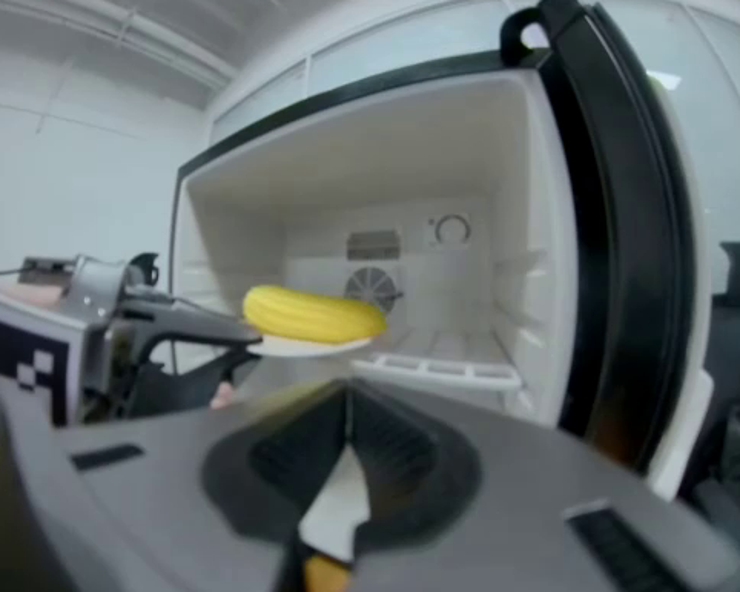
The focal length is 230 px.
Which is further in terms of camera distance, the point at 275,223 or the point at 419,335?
the point at 275,223

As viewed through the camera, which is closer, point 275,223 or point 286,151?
point 286,151

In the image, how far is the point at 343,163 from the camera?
7.80 inches

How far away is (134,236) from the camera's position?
1116 mm

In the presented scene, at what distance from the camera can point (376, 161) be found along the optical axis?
0.195 meters

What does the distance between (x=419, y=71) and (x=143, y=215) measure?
78.96 inches

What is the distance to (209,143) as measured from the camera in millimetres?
1339

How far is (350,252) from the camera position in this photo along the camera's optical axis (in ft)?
1.167

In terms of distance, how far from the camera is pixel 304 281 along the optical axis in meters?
0.390

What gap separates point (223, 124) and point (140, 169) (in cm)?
73.1

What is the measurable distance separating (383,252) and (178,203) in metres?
0.287

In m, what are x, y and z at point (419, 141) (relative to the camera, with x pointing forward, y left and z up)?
(0.161, -0.043, 0.122)

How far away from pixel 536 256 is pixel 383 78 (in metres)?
0.150

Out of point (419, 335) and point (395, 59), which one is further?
point (395, 59)

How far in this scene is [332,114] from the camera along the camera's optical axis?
13.2 cm

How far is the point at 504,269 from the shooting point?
20.9 cm

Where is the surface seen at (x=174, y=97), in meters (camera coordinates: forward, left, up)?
(1.146, 1.675, 1.693)

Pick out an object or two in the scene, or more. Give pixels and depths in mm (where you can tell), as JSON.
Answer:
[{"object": "plate", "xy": [310, 345], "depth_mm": 193}, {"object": "corn", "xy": [310, 315], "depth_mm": 208}, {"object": "wire-like shelf", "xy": [444, 365]}]
